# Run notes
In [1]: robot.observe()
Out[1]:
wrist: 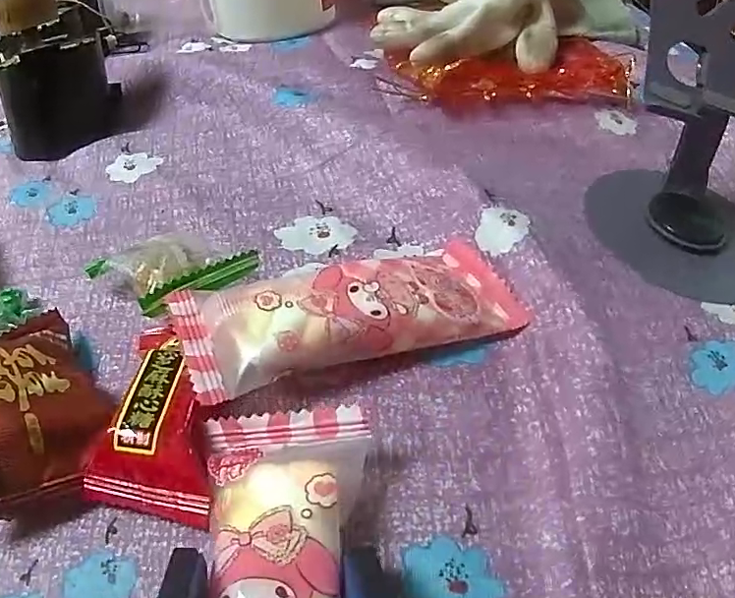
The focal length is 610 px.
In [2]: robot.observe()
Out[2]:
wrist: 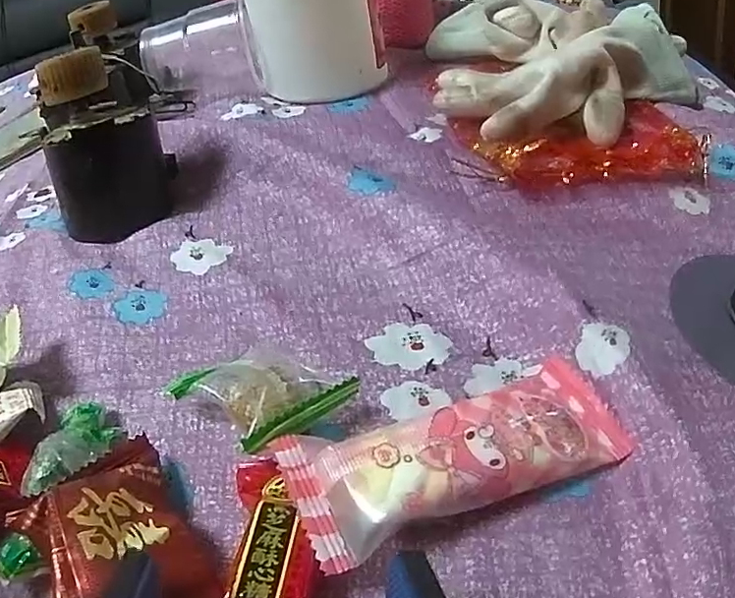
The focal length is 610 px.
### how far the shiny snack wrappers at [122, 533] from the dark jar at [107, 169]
179 millimeters

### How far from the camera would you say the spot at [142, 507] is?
140 millimeters

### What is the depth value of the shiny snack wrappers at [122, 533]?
131 millimeters

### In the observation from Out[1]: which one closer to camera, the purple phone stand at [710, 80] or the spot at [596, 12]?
the purple phone stand at [710, 80]

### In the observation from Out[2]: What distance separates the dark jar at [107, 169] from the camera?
254 millimeters

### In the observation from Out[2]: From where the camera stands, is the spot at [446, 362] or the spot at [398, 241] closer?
the spot at [446, 362]

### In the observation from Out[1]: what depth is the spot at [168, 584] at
93 millimeters

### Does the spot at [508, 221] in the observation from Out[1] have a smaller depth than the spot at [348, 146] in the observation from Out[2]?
yes

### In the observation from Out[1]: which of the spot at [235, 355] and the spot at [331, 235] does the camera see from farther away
the spot at [331, 235]

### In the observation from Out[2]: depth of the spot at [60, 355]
215 millimeters

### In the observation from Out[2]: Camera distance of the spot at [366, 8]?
349 millimeters

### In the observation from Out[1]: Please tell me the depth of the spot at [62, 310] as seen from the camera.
191 millimeters

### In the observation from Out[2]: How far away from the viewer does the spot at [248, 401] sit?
166 millimeters

